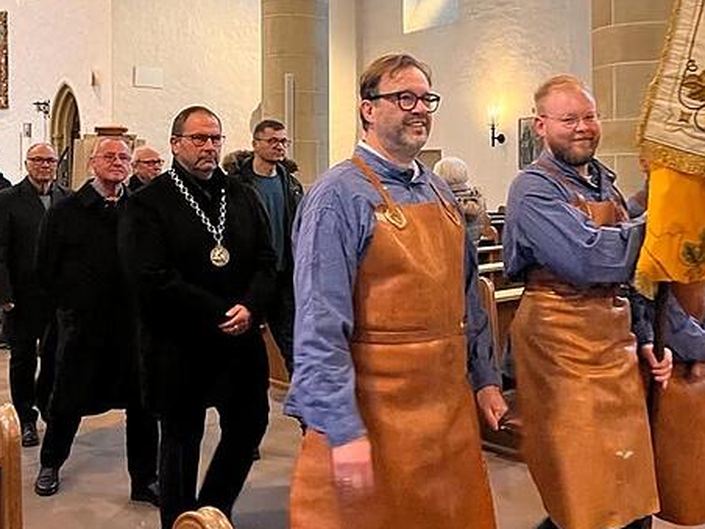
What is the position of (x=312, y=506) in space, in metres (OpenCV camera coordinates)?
(-0.09, 0.54, 2.12)

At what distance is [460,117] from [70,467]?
10.7 m

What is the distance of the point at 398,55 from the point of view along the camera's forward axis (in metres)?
2.25

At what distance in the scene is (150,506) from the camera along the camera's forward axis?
4.20 m

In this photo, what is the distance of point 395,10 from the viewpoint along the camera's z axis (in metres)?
15.6

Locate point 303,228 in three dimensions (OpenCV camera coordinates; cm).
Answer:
(-11, -8, 216)

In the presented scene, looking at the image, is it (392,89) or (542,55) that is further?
(542,55)

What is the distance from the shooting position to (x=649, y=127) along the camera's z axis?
2067 mm

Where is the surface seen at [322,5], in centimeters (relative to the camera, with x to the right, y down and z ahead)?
(-32, -280, 1028)

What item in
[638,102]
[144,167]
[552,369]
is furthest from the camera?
[638,102]

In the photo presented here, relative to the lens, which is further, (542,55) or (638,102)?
(542,55)

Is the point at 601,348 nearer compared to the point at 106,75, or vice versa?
the point at 601,348

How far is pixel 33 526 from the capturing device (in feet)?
13.1

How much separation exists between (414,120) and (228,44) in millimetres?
13682

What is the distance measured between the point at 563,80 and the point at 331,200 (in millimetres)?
772

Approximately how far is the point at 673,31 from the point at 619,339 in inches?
31.7

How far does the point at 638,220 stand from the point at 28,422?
390 centimetres

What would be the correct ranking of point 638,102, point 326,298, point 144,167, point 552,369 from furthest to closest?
point 638,102 > point 144,167 > point 552,369 > point 326,298

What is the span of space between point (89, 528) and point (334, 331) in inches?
94.1

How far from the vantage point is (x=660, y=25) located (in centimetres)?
736

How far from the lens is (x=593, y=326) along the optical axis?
7.87 ft

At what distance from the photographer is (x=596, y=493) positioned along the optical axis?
92.3 inches

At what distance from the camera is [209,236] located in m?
3.36
